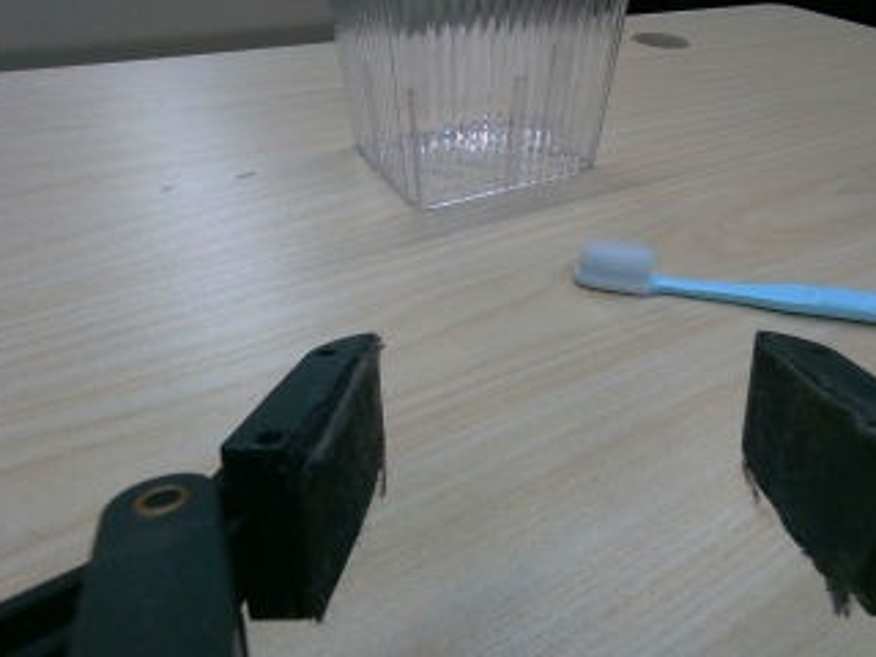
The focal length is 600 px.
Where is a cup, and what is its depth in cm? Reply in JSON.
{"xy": [477, 75], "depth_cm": 22.7}
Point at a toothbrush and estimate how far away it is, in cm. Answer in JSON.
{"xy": [614, 269], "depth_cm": 21.5}
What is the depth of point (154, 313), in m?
0.195
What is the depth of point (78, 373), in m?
0.173
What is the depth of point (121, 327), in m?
0.189
